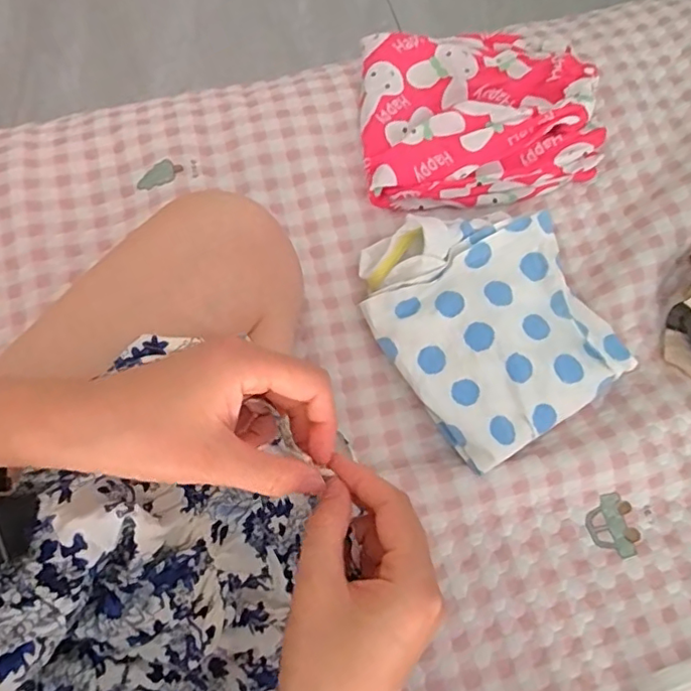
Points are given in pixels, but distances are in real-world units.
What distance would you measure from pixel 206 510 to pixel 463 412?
0.202 m

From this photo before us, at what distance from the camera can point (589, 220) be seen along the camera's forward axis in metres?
0.533

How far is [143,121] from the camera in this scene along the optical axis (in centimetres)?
54.6

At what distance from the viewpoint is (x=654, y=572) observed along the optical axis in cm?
44.3

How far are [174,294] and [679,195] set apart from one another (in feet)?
1.425

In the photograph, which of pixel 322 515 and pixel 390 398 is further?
pixel 390 398

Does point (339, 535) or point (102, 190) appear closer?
point (339, 535)

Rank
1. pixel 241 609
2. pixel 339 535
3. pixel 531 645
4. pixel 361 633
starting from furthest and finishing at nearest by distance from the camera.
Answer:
pixel 531 645
pixel 241 609
pixel 339 535
pixel 361 633

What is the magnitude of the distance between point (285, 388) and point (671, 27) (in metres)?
0.592

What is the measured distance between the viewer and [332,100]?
558 mm

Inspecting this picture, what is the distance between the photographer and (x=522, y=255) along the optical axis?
18.85 inches

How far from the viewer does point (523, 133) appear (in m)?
0.499

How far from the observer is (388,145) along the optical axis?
0.505 meters

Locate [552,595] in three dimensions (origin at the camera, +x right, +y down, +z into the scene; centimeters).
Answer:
(15.2, 18.3, 43.4)

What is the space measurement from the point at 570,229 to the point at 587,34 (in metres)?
0.229

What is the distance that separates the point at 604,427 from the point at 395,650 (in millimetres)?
286

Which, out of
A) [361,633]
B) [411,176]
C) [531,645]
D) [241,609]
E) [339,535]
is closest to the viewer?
[361,633]

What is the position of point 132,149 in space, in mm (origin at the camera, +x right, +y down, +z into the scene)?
(-192, -176, 533)

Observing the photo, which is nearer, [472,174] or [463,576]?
[463,576]

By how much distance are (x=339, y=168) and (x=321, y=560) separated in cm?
36.6

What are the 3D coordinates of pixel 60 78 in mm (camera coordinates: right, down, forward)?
(-549, -516, 1143)

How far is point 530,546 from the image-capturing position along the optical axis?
44.7 centimetres

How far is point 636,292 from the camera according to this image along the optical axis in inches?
19.58
